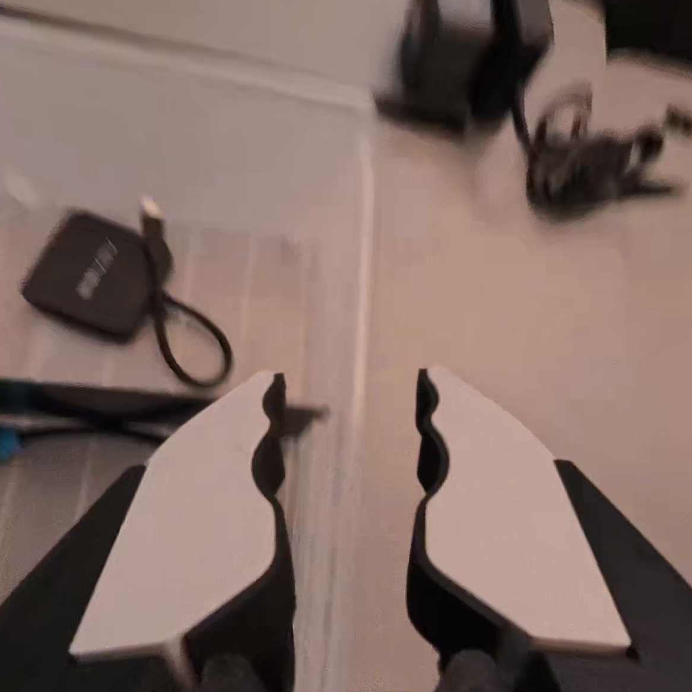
Which has the lower depth value, point (71, 71) or point (551, 598)?
[a] point (551, 598)
[b] point (71, 71)
a
I'm trying to tell which is farther from the camera, point (450, 530) or point (317, 53).
[a] point (450, 530)
[b] point (317, 53)
b
How far is point (536, 450) from where the picture was taken?
[a] 6 cm
[b] 9 cm
b
How far does point (187, 594) lie from the point of view of this shot (cm)? Roughly is fine.
7 cm.
